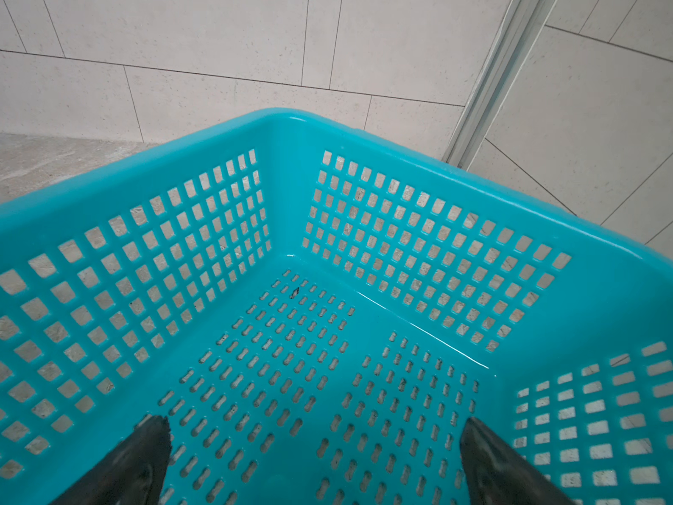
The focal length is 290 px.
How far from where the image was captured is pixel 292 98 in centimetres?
38.9

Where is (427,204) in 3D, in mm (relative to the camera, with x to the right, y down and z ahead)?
(58, -28, 192)

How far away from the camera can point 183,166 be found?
6.38 inches

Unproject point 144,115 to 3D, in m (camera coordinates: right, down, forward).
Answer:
(-0.244, -0.162, 0.352)

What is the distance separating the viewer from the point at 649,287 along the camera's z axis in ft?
0.474

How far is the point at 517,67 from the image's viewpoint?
1.130 ft

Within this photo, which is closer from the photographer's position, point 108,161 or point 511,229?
point 511,229

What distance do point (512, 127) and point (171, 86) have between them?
16.09 inches

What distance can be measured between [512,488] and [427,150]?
0.456 m

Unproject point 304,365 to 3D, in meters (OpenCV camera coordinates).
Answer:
(-0.023, 0.073, 0.190)

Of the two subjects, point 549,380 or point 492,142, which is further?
point 492,142

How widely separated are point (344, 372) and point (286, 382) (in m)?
0.040

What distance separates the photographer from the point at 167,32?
0.316 metres

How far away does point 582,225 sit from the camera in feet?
0.522

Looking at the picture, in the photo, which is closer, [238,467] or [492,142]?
[238,467]

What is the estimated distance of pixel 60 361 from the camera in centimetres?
13.0

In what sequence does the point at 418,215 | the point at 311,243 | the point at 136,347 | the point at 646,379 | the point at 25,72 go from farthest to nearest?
the point at 25,72
the point at 311,243
the point at 418,215
the point at 136,347
the point at 646,379

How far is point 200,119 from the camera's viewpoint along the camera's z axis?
14.65 inches

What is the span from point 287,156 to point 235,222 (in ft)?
0.204

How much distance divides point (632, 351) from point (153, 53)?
0.469 m

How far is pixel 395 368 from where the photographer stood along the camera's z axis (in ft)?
0.654

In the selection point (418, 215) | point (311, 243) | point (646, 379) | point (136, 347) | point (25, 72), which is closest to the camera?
point (646, 379)

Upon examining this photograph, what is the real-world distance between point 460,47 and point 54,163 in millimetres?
496
